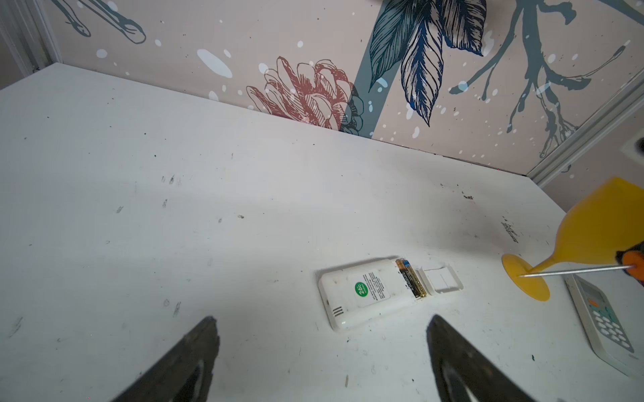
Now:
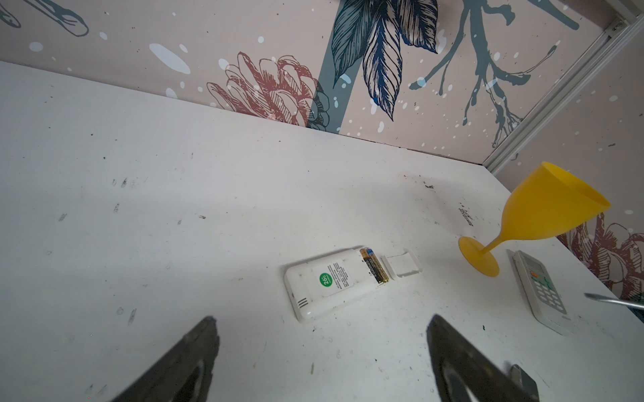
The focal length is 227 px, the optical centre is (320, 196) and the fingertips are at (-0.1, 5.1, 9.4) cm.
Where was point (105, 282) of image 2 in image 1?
[153, 274]
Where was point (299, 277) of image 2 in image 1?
[334, 284]
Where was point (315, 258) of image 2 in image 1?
[350, 266]
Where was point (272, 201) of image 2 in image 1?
[306, 204]
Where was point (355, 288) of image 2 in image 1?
[391, 300]
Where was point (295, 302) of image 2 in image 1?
[330, 310]
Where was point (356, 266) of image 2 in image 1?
[392, 277]
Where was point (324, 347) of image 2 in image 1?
[359, 360]
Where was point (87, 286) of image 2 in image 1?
[137, 277]
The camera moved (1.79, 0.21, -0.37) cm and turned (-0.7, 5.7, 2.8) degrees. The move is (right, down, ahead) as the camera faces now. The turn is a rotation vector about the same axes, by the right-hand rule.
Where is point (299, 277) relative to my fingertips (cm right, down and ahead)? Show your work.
Same point in image 1: (334, 284)
Lens distortion: small
With the camera's turn undone = (334, 284) rotated by (0.7, -5.7, -2.8) degrees = (316, 280)
Disparity in x = 316 − 299 = 17 px
Pixels from centre = 316 − 320 = -4 px
Depth = (focal length × move right − pixels from centre × move ahead) ÷ disparity = (227 × 1.79 − (-4) × (-0.37)) ÷ 17 = (406.33 − 1.48) ÷ 17 = 404.85 ÷ 17 = 23.8 cm
Right of the camera ≈ -2.2 cm
Down from the camera ≈ 8.0 cm
Offset = (right, down, depth) − fingertips = (-2.2, 8.0, 23.8) − (-0.1, 5.1, 9.4) = (-2.1, 2.9, 14.4) cm
Would the fingertips close on that exact spot? no
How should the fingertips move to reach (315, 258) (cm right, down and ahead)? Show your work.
Same point in image 1: (350, 266)
Lens distortion: small, but non-square pixels can throw off triangulation
Depth ≈ 28.5 cm
Right of the camera ≈ -0.7 cm
Down from the camera ≈ 7.4 cm
Offset = (right, down, depth) − fingertips = (-0.7, 7.4, 28.5) − (-0.1, 5.1, 9.4) = (-0.6, 2.3, 19.1) cm
Would the fingertips close on that exact spot? no
